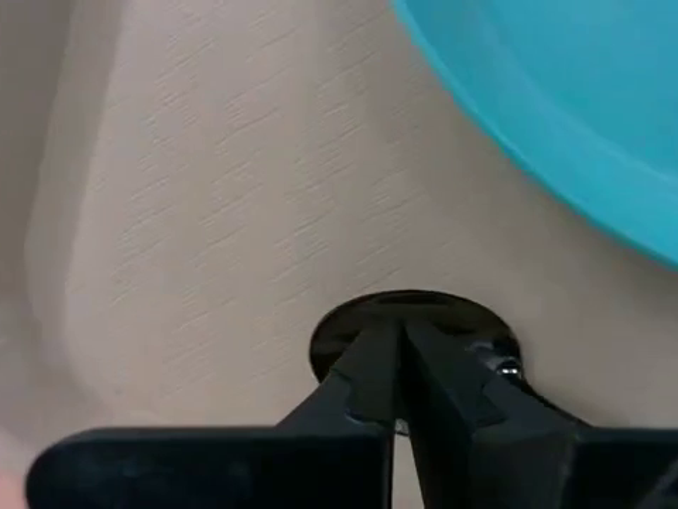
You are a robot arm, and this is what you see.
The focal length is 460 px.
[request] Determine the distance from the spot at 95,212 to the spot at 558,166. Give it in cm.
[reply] Roughly 12.3 centimeters in a straight line.
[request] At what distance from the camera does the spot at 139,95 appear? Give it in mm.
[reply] The camera is 129 millimeters from the spot at 139,95.
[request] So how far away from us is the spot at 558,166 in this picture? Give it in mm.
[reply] Somewhere near 101 millimeters.
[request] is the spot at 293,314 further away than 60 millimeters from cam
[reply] yes
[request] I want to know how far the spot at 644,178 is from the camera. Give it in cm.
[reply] 10.6 centimeters.
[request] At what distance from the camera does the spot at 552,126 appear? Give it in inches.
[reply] Its depth is about 4.2 inches.
